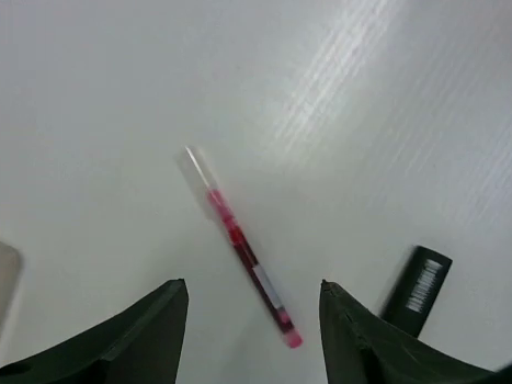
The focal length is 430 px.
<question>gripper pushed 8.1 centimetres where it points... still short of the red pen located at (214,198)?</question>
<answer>yes</answer>
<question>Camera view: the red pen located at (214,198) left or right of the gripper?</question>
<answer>left</answer>
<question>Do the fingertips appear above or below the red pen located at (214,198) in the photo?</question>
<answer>below</answer>
